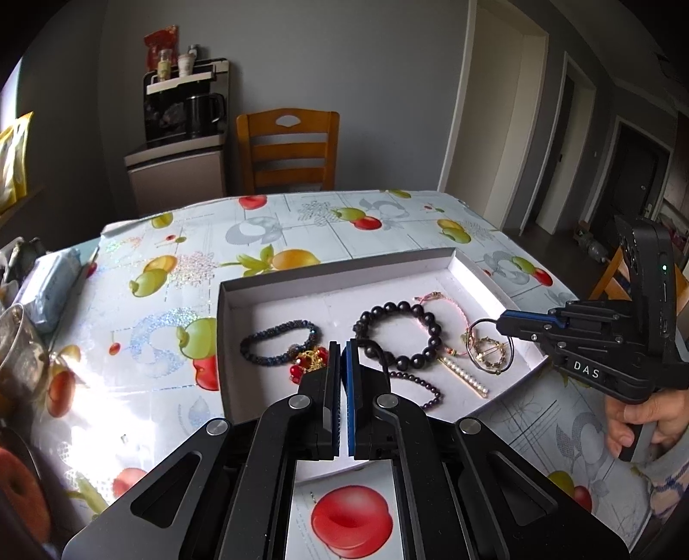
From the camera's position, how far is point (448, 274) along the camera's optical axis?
34.6cm

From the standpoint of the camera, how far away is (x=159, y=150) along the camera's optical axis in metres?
0.689

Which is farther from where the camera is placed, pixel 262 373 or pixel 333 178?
pixel 333 178

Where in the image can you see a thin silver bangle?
(491,344)

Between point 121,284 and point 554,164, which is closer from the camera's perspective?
point 121,284

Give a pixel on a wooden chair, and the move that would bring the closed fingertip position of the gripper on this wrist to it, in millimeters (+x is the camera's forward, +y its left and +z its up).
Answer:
[289,146], offset (842, 229, 606)

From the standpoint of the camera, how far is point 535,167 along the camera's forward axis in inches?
70.33

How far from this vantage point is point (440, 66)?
1068 millimetres

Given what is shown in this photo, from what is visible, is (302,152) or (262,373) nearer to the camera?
(262,373)

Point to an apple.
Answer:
(18,491)

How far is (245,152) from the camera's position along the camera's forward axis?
910mm

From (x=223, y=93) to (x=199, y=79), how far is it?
0.168 meters

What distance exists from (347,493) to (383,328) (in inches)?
6.43

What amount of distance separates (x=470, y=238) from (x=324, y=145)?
2.713 ft

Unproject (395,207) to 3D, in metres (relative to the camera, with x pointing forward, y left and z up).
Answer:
(0.505, -0.102, 0.152)

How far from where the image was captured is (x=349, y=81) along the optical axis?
1046 millimetres

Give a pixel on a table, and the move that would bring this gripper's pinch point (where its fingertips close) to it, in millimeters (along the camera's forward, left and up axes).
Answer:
(302,223), offset (291, 69, 135)

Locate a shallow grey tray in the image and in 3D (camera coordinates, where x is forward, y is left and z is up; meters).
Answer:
(336, 267), at (0.286, 0.009, 0.018)

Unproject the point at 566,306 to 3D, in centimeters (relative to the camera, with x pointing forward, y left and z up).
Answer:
(17.3, -19.6, -2.0)

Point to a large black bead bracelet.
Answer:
(401, 334)

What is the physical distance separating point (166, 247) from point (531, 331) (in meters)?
0.469

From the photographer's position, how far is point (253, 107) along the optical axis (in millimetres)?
996

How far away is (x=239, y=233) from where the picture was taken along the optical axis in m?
0.385
